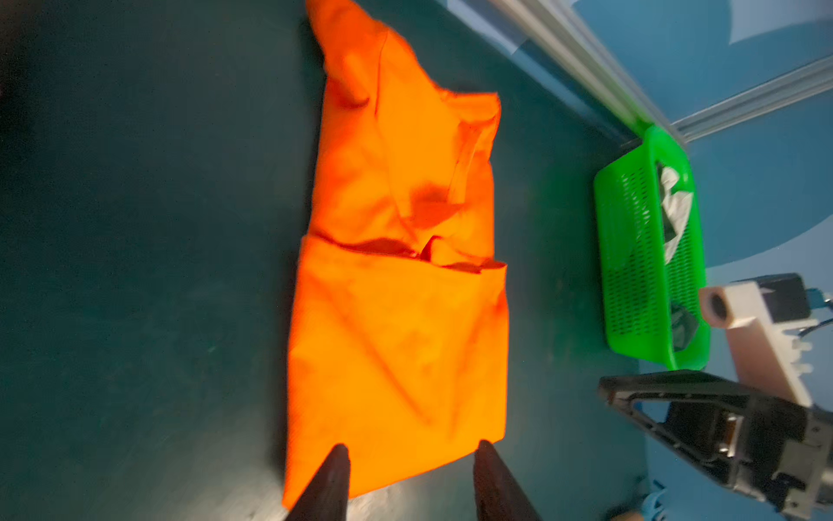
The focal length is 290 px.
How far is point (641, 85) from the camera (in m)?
0.493
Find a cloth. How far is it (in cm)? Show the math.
Location: (400, 331)
Opposite edges: (393, 483), (408, 45)
Size in pixels = √((408 − 393)² + (483 − 45)²) = 438 px
Real size ≈ 34.2 cm
Depth = focal length × real size / size in pixels = 290 × 34.2 / 438 = 22.6 cm
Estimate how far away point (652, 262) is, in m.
0.436
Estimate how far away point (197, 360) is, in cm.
18.0
